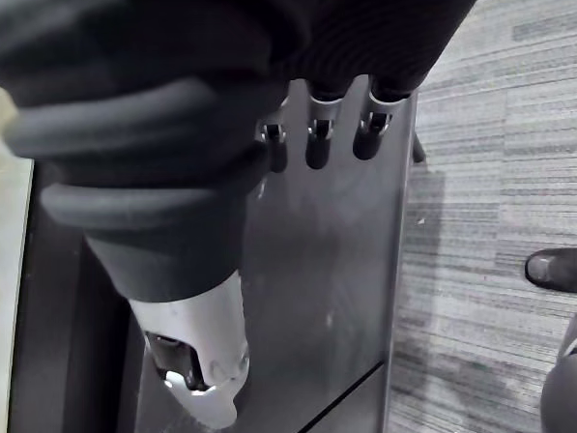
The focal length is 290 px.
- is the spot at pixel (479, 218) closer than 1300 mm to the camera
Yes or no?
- yes
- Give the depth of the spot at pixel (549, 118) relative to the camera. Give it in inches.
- Maybe 21.0 in.
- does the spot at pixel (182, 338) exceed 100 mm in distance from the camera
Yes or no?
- no
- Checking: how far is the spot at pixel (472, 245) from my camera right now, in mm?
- Approximately 565 mm.
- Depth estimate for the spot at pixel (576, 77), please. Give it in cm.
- Roughly 52.1 cm from the viewpoint.
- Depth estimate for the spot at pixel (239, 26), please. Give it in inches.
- Approximately 1.6 in.
